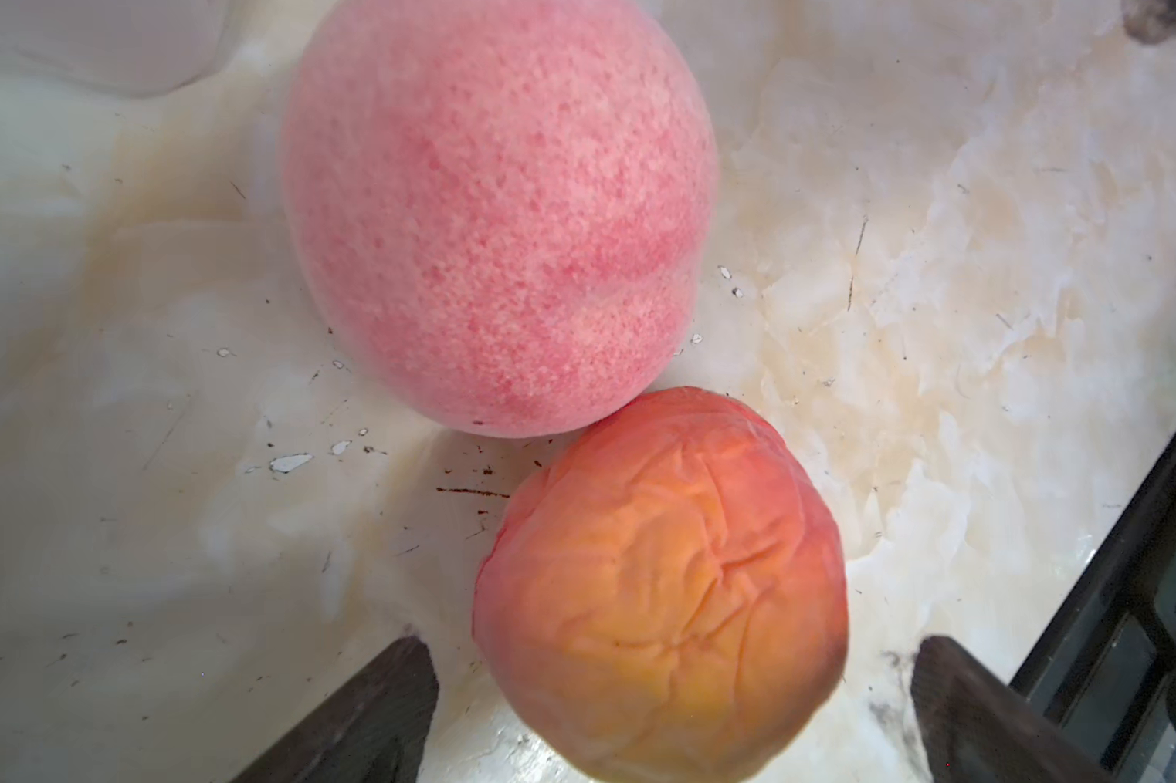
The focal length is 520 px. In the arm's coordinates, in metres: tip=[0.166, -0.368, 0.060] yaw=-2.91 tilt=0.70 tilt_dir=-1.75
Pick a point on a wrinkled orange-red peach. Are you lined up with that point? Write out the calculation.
Wrinkled orange-red peach: at (666, 597)
Going straight down, the gripper lands at: (666, 671)
Error right in the image ~ -0.005 m
Error up in the image ~ 0.015 m
Image right, in the arm's axes = (cos(yaw), sin(yaw)) = (cos(-2.91), sin(-2.91)) = (-0.973, -0.230)
Image up, in the arm's axes = (-sin(yaw), cos(yaw)) = (0.230, -0.973)
Move = error right * image right + error up * image up = -0.005 * (-0.973, -0.230) + 0.015 * (0.230, -0.973) = (0.008, -0.013) m
New position = tip + move = (0.166, -0.368) + (0.008, -0.013) = (0.174, -0.381) m
Distance to move = sqrt(0.008**2 + (-0.013)**2) = 0.015 m
Lined up (within 0.02 m)? 0.015 < 0.02, so yes
